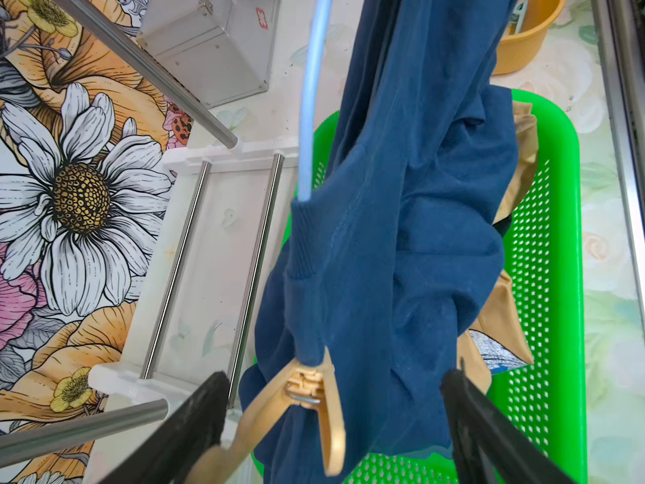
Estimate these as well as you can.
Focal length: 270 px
[request] How far is the fingertip position from the peach plastic spring clothespin at pixel <316, 391>?
[reply] 1.1 centimetres
[request] How far past the fingertips, in the pointing direction, is the tan-mustard cloth t-shirt at pixel <505, 310>?
(A) 9.9 centimetres
(B) 33.1 centimetres
(C) 18.1 centimetres
[reply] (A)
[request] Give the straight-line distance between the green perforated plastic basket at pixel <546, 251> and the tool tip.
(A) 31.2 centimetres
(B) 14.9 centimetres
(C) 21.5 centimetres
[reply] (C)
